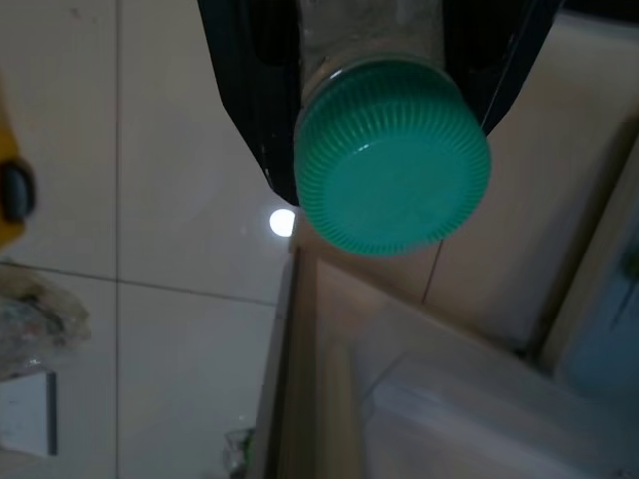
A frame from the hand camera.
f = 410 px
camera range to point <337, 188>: 2.6 inches
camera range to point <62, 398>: 34.1 inches
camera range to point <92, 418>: 34.9 inches
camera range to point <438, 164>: 2.6 inches
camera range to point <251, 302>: 31.7 inches
